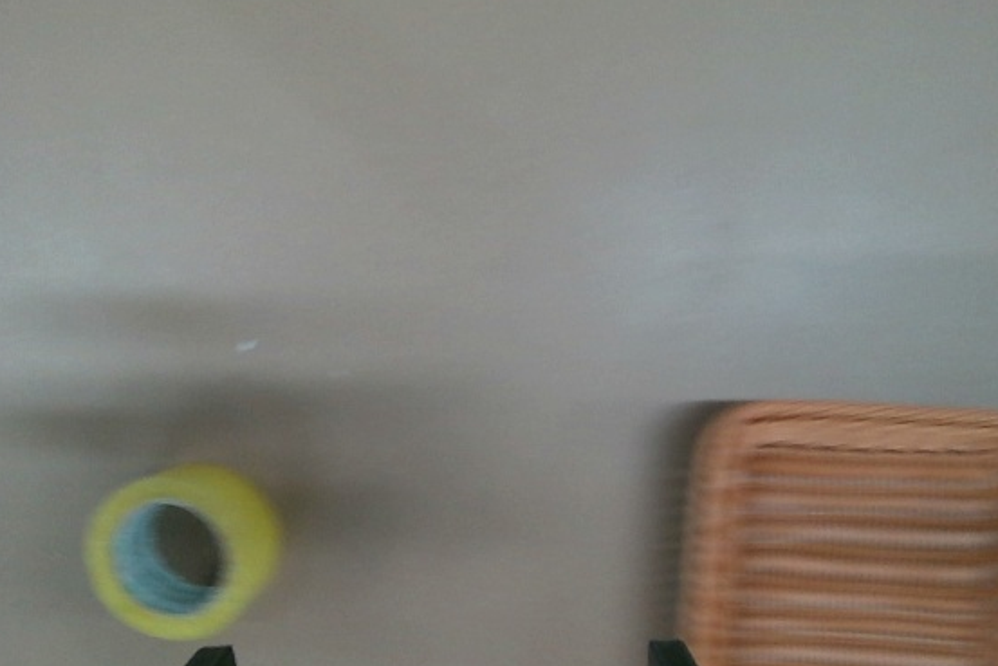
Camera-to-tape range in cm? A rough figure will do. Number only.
47
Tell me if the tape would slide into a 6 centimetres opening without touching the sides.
nope
